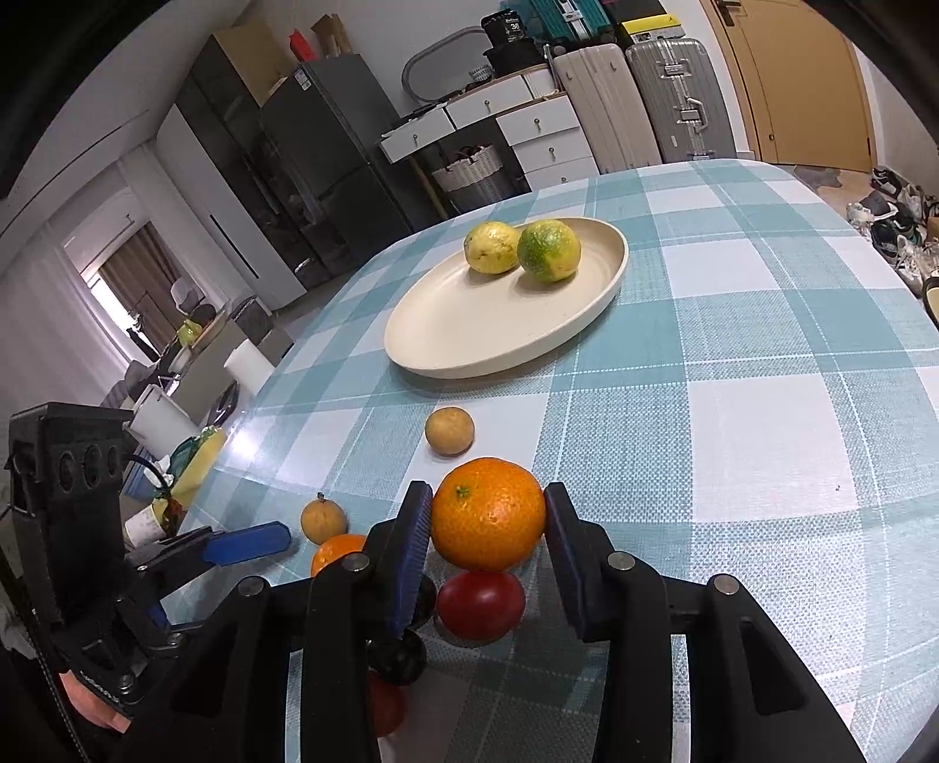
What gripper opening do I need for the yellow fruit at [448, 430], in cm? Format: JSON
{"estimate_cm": 2.6}
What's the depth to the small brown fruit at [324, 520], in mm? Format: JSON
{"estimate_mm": 175}
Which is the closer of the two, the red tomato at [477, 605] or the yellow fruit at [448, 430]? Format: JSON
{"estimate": "red tomato"}
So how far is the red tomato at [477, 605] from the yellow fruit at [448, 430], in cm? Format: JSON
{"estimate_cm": 9.2}
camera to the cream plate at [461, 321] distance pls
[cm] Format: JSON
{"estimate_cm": 28.3}
